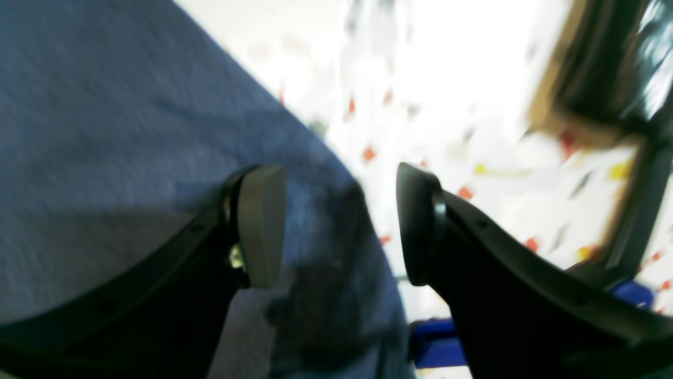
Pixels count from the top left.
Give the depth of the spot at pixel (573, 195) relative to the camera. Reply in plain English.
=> Roughly 0.154 metres.
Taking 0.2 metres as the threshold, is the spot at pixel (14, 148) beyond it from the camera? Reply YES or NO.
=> NO
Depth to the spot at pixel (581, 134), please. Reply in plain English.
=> I'd estimate 0.148 metres.
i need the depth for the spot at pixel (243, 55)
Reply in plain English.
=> 0.130 metres from the camera.
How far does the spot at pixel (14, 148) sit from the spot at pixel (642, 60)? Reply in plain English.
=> It's about 0.281 metres.
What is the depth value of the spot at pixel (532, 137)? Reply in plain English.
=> 0.150 metres, roughly.
